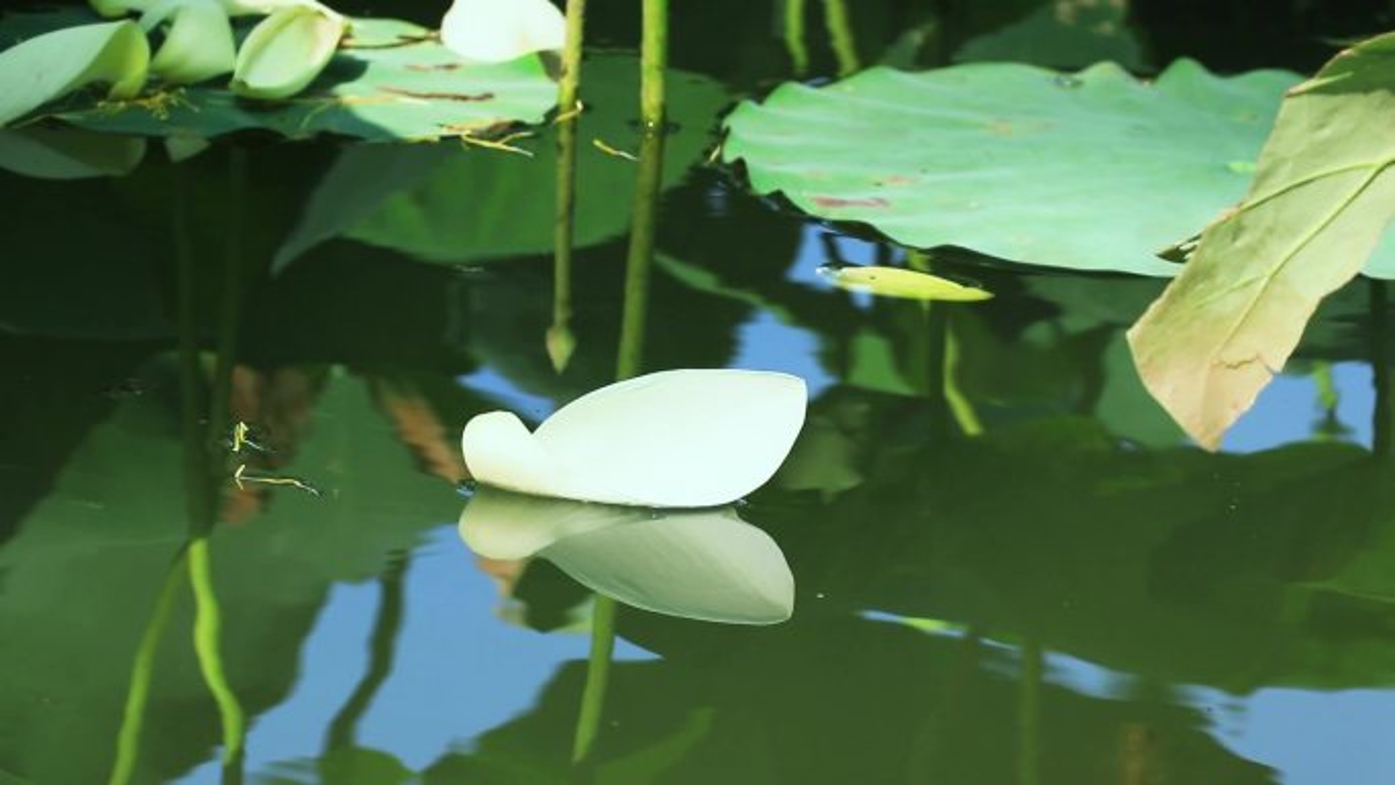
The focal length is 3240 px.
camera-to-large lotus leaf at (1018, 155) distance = 1.23 m.
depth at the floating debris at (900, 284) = 1.15 m.
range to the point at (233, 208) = 1.20 m.
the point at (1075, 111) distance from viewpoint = 1.29 m.
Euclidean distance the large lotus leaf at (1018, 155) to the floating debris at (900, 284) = 0.11 m.
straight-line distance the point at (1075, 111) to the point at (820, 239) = 0.14 m.
